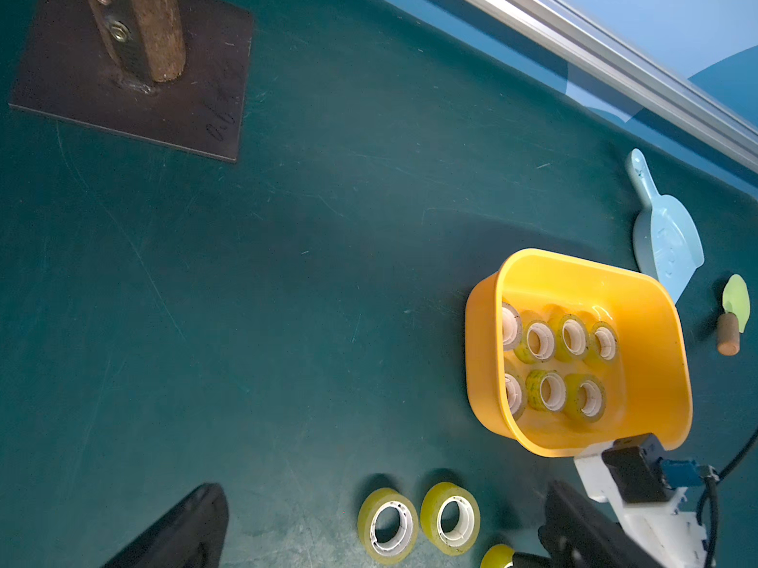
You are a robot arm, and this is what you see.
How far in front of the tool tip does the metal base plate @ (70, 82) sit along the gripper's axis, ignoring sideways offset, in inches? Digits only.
8
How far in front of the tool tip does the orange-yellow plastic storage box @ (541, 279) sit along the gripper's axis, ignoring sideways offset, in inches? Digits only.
10
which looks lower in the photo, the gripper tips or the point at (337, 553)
the point at (337, 553)
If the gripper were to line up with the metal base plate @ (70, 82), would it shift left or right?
left
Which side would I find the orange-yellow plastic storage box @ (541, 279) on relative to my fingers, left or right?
right
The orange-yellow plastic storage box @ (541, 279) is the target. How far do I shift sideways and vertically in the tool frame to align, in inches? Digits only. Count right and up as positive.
(6, -2)
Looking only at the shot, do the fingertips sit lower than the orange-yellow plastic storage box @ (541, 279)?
yes
